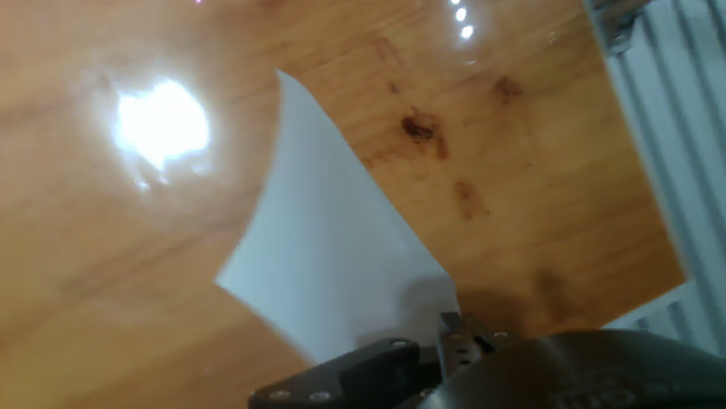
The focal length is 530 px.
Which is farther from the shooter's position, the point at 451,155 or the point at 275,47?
the point at 451,155

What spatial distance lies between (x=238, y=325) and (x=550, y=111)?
38.1 centimetres

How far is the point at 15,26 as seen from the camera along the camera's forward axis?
1.495 feet

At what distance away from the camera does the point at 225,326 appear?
19.41 inches

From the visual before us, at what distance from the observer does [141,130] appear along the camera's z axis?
0.477m

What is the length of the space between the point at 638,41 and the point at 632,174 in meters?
0.145

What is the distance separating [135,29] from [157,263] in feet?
0.684

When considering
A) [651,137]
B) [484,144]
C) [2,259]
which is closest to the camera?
[2,259]

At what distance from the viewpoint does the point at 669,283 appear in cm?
58.1

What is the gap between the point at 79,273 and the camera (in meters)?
0.468

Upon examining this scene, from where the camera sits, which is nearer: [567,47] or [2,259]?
[2,259]

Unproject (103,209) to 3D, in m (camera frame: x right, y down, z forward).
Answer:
(-0.229, 0.004, 0.472)

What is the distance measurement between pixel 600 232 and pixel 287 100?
355 millimetres

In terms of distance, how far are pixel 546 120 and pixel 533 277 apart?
16.4cm

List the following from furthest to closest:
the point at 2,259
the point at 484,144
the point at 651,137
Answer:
the point at 651,137, the point at 484,144, the point at 2,259

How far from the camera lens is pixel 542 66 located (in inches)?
21.72

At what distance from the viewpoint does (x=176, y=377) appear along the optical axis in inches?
19.11

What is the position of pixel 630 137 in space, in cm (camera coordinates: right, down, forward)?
(28.9, -7.2, 57.2)

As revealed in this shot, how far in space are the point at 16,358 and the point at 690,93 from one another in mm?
724

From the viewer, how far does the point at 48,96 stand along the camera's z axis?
0.462 metres

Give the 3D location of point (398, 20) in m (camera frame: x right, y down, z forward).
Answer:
(0.035, -0.181, 0.521)

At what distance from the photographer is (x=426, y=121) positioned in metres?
0.527

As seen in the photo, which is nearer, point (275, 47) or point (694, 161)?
point (275, 47)
